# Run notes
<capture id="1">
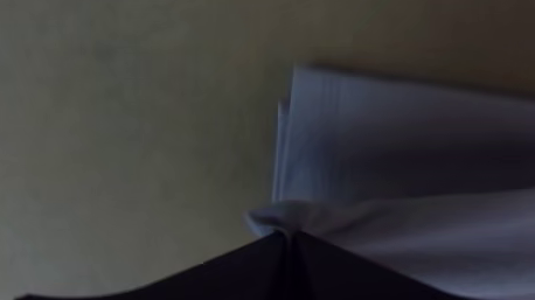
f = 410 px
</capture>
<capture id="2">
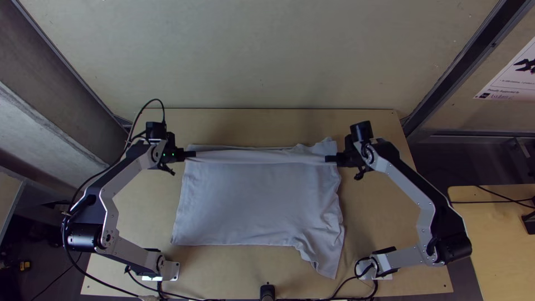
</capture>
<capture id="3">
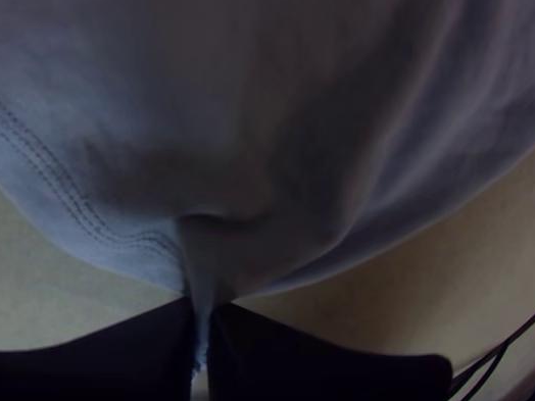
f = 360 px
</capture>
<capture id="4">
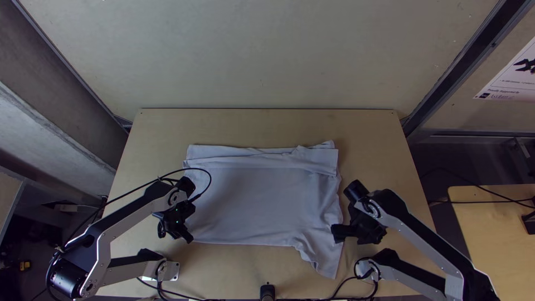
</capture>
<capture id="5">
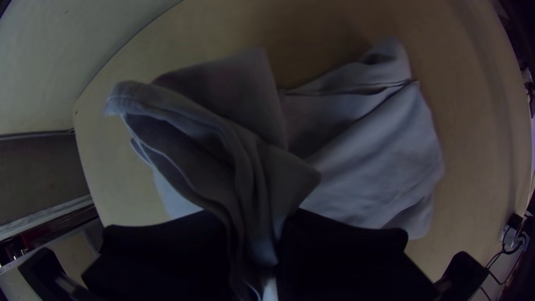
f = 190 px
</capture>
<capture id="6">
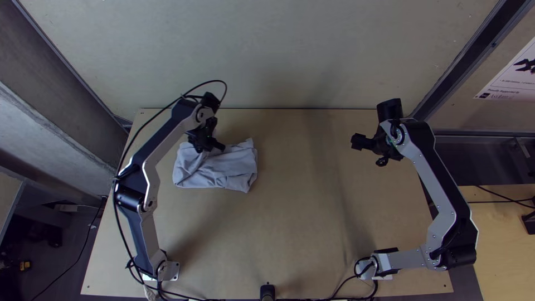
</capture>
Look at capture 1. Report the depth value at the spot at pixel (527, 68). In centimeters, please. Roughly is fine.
20
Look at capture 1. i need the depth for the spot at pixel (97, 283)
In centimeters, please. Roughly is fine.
16
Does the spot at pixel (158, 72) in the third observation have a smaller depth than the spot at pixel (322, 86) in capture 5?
Yes
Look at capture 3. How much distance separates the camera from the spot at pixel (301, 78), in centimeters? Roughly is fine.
9
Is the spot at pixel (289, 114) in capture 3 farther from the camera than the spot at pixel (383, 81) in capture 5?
No
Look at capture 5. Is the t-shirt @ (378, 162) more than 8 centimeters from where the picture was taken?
Yes
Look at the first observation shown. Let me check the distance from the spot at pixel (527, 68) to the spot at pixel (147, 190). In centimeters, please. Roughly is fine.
21
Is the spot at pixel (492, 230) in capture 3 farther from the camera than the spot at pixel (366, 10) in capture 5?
No
